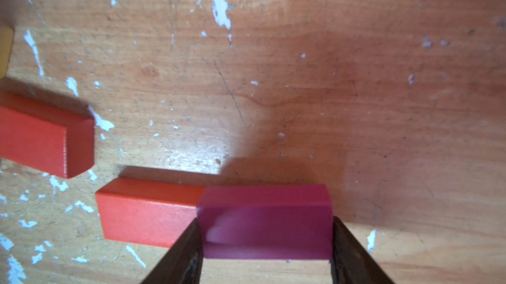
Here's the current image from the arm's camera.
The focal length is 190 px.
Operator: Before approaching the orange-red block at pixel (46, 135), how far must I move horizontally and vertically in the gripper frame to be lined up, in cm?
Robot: left 10.9 centimetres and up 4.0 centimetres
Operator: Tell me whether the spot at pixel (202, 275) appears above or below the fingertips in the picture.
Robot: below
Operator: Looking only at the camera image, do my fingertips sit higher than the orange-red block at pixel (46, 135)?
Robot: no
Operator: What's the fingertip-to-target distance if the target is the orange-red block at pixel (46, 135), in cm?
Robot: 11.7 centimetres
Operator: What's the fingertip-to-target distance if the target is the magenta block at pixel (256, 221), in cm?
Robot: 1.4 centimetres
